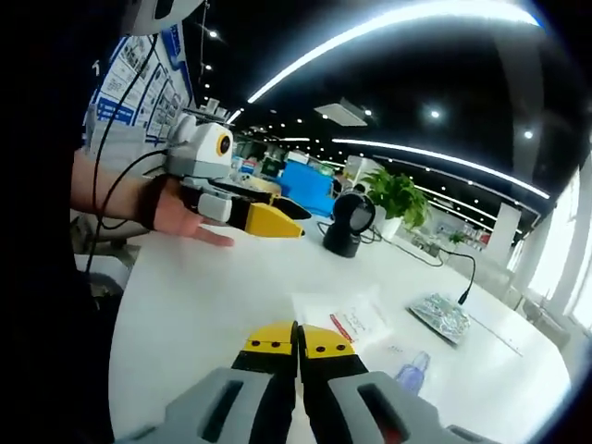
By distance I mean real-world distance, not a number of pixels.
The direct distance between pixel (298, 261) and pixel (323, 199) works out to 46cm.
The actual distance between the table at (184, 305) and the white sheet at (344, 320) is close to 16cm.
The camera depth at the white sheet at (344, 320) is 19cm.
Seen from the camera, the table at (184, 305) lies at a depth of 13cm.
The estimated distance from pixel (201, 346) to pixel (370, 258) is 43cm.
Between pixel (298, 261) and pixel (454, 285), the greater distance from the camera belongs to pixel (454, 285).
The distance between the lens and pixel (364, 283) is 31cm.
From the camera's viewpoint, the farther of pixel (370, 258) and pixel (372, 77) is pixel (372, 77).
